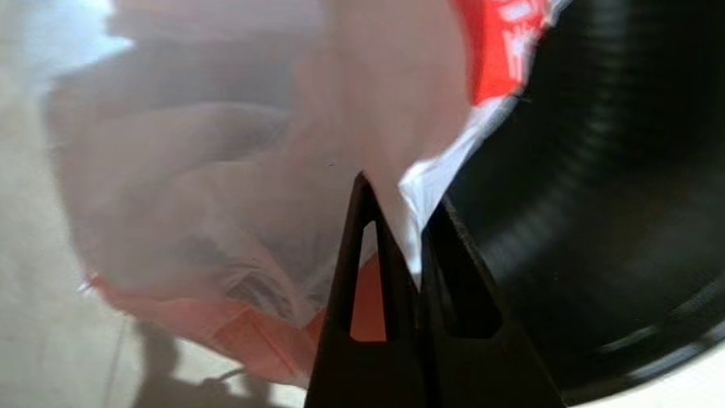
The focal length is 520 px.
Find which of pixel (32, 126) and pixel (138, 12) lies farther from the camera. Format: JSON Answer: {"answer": "pixel (32, 126)"}
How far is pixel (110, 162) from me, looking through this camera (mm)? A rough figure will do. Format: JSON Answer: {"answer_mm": 401}
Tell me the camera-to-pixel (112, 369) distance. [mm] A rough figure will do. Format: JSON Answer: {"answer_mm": 499}
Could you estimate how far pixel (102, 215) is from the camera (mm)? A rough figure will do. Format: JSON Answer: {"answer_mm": 424}
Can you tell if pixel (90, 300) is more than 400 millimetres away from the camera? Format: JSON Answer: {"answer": true}
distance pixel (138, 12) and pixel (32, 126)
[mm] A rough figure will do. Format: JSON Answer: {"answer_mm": 151}
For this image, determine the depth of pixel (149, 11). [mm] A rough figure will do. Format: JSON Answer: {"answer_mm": 358}
